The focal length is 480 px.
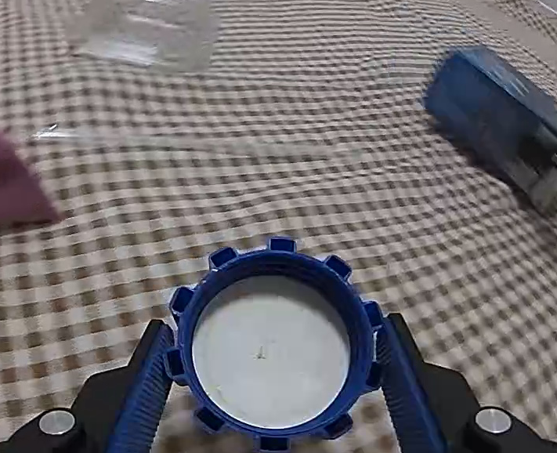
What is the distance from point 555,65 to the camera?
0.585m

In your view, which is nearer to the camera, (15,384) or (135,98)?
(15,384)

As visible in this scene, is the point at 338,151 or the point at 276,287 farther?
the point at 338,151

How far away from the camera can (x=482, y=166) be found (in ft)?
1.118

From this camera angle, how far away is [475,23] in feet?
2.007

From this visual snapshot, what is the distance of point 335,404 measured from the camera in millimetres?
116

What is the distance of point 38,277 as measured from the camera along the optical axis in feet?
0.605

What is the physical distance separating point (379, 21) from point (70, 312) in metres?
0.475

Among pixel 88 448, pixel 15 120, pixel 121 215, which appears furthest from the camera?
pixel 15 120

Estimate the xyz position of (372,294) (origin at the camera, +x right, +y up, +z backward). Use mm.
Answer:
(44, -32, -224)

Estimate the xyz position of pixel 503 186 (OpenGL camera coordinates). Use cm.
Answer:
(16.5, 2.8, -32.8)

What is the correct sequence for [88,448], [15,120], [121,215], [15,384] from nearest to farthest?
1. [88,448]
2. [15,384]
3. [121,215]
4. [15,120]

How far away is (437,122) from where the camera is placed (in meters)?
0.368

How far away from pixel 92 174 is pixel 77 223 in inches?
1.40

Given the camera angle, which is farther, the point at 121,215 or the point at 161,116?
the point at 161,116

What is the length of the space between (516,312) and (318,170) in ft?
0.464

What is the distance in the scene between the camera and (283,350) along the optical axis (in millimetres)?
126

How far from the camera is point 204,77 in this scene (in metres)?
0.333

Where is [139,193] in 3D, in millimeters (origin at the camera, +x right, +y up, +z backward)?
(-69, 16, -234)

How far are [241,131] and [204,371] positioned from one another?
20.3cm

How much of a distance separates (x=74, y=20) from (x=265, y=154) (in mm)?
222

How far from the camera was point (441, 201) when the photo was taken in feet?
0.975

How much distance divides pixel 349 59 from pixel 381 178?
170mm
